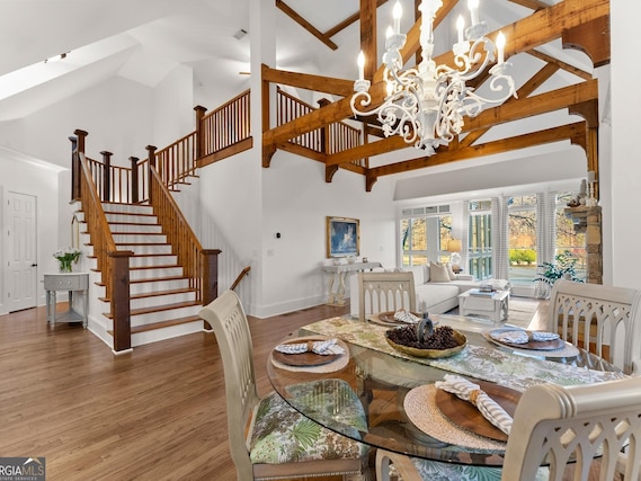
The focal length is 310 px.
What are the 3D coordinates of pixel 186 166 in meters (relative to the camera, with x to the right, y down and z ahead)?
(-2.72, -1.52, 6.56)

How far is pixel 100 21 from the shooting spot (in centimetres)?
351

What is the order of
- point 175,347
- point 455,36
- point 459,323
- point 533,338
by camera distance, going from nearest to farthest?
1. point 533,338
2. point 459,323
3. point 175,347
4. point 455,36

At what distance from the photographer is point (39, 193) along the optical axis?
628 centimetres

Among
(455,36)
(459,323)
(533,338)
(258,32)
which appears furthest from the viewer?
(455,36)

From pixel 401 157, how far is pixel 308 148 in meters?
3.35

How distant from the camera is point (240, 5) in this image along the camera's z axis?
18.2ft

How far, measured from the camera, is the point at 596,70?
11.9 feet

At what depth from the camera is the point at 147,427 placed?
2.09 metres

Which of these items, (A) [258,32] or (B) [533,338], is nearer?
(B) [533,338]

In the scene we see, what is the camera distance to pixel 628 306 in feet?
4.82

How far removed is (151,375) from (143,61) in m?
7.40

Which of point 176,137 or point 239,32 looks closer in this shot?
point 239,32

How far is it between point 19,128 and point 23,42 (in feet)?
12.8

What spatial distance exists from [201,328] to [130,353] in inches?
37.0

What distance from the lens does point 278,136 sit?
488 centimetres

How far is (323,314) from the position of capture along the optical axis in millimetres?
5163

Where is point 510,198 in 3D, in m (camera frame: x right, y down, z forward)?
(4.40, -0.96, 7.06)

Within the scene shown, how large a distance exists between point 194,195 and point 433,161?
502 centimetres

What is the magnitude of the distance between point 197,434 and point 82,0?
159 inches

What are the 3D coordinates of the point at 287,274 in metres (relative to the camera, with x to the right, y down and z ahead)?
(-0.56, 0.59, 5.51)

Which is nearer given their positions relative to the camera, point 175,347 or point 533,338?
point 533,338

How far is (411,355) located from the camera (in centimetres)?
136
